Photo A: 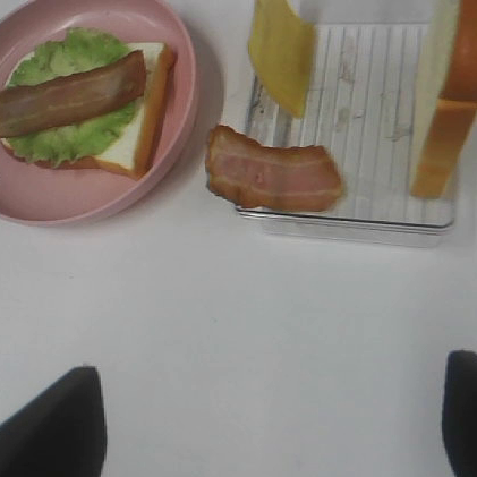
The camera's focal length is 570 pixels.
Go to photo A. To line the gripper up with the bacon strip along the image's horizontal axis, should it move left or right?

left

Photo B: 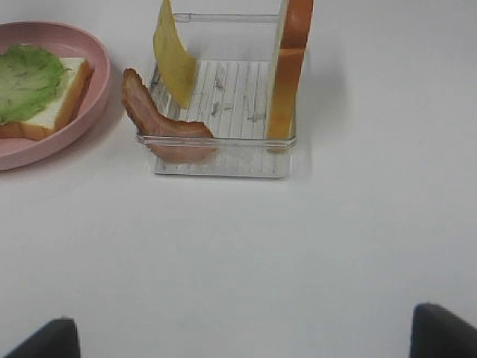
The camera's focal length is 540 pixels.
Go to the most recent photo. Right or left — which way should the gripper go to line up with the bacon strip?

left

